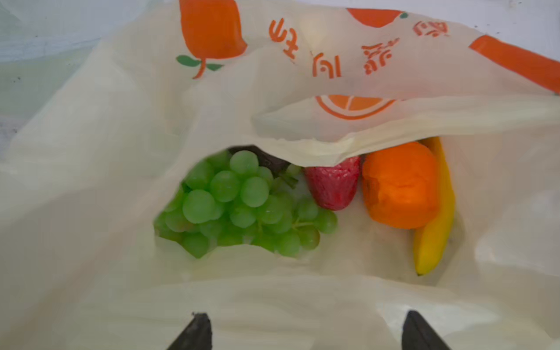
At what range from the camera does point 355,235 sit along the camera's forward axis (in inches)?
10.01

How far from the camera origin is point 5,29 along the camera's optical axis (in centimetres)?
28.6

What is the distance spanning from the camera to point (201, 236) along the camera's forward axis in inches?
8.72

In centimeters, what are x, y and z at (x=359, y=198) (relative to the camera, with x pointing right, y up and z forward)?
(7.3, -1.9, 26.1)

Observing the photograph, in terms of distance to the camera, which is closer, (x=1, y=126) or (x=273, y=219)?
(x=273, y=219)

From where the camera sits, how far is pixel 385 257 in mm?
251

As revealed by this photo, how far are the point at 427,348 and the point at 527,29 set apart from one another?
15.98 inches

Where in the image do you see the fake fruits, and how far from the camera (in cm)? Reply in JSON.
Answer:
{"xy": [400, 187], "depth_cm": 20.5}

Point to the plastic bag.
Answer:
(57,205)

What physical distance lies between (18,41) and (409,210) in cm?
35.9

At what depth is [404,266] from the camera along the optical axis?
24.9 centimetres

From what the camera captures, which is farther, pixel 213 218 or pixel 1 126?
pixel 1 126

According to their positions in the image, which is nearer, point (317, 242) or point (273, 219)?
point (273, 219)

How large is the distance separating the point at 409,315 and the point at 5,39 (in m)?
0.37

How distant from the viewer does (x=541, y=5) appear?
0.32 meters

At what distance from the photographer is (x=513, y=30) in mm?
314

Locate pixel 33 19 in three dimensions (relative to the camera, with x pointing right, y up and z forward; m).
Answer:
(-0.222, 0.133, 0.289)

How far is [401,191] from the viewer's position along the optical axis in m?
0.20

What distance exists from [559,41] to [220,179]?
0.42 metres
